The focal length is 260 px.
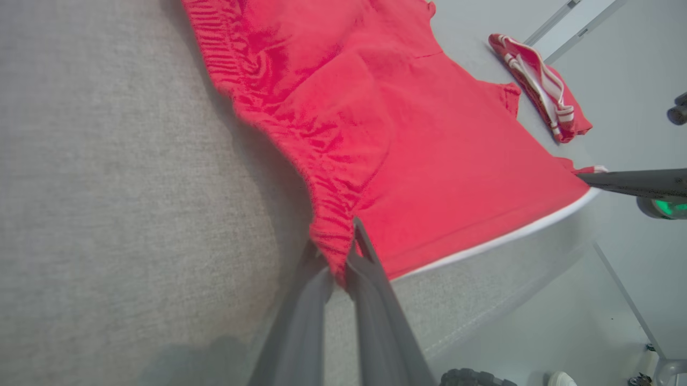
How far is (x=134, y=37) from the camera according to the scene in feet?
0.41

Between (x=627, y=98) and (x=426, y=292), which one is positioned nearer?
(x=426, y=292)

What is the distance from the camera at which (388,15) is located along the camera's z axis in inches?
9.16

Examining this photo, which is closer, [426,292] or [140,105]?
[140,105]

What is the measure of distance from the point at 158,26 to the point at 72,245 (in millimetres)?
119

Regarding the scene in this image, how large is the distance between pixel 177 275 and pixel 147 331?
0.02m

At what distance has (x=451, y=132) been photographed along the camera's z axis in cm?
20.6

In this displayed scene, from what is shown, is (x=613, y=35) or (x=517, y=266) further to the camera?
(x=613, y=35)

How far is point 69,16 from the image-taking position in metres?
0.11

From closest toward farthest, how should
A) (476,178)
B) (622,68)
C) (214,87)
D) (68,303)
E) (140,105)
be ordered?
(68,303)
(140,105)
(214,87)
(476,178)
(622,68)

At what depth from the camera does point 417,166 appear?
173 mm

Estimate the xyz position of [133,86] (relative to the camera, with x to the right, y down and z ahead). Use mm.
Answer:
(-95, -54, 116)

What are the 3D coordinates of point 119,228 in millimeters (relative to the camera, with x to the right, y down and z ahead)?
(-84, 9, 97)

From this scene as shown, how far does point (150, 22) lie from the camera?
133mm

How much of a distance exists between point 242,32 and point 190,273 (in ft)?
0.43

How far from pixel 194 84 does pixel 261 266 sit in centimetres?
9.7

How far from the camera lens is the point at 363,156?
5.45 inches

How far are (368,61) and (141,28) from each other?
133 millimetres

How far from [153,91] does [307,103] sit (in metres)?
0.07

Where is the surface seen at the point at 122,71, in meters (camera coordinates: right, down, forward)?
(-0.100, -0.061, 0.115)

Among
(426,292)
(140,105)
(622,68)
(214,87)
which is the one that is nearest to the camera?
(140,105)

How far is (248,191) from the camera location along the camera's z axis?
129mm

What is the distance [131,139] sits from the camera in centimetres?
10.8
